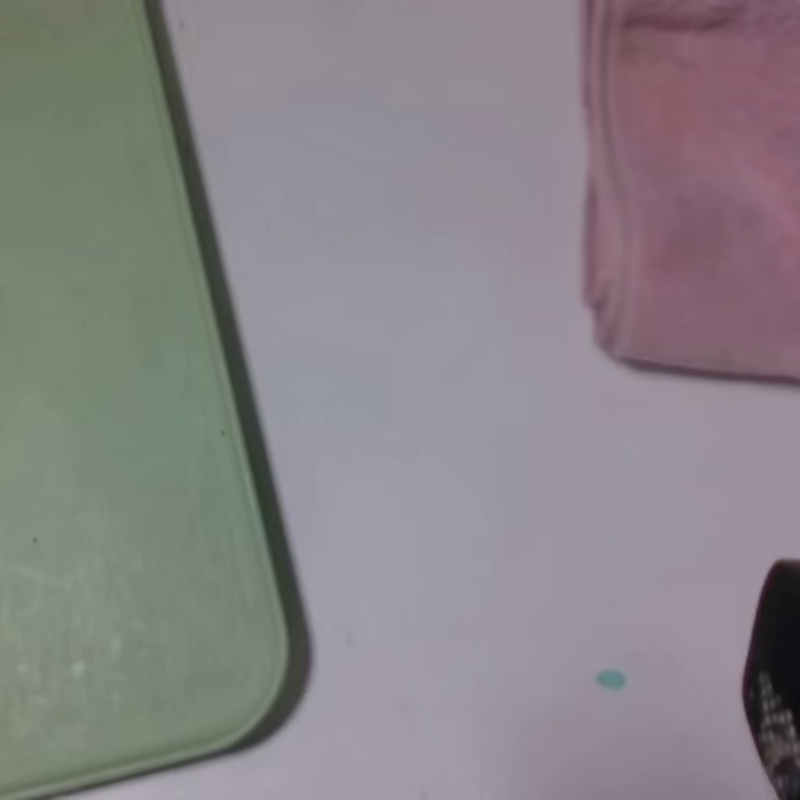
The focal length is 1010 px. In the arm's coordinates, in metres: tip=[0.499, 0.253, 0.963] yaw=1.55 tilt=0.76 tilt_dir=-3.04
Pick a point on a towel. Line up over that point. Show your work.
Towel: at (699, 84)
Going straight down, the gripper lands at: (376, 729)
Error right in the picture ≈ 0.127 m
Error up in the picture ≈ 0.227 m
Picture right, in the arm's axes = (cos(yaw), sin(yaw)) = (cos(1.55), sin(1.55)) = (0.021, 1.000)
Picture up, in the arm's axes = (-sin(yaw), cos(yaw)) = (-1.000, 0.021)
Move = error right × picture right + error up × picture up = 0.127 × (0.021, 1.000) + 0.227 × (-1.000, 0.021) = (-0.224, 0.132) m
Goal = tip + move = (0.499, 0.253) + (-0.224, 0.132) = (0.275, 0.385) m
Length of the move = √((-0.224)² + 0.132²) = 0.260 m
Lined up already (within 0.02 m)? 0.260 ≥ 0.02, so no
